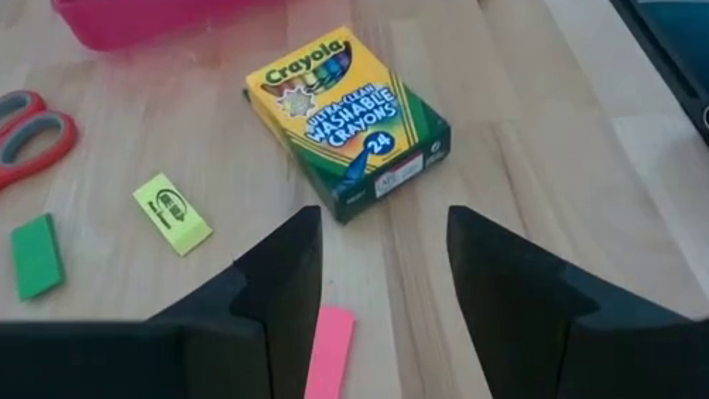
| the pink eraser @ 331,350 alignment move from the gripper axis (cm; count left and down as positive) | (1.6, 9.2) |
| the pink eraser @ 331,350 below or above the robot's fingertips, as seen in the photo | below |
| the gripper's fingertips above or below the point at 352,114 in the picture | below |
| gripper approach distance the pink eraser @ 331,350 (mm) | 57 |
